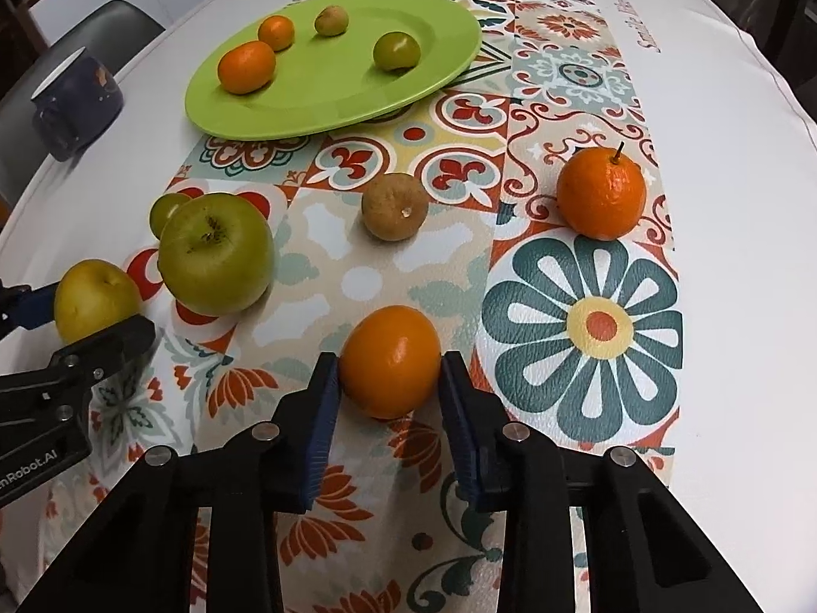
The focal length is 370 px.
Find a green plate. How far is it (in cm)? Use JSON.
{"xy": [325, 85], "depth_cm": 22.1}
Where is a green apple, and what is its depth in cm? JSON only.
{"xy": [216, 247], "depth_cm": 12.2}
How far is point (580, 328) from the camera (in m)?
0.129
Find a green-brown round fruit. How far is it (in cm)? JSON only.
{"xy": [395, 49], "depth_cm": 19.6}
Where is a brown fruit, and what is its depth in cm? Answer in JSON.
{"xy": [395, 201], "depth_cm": 14.1}
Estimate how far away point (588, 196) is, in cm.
12.9
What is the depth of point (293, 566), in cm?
9.8
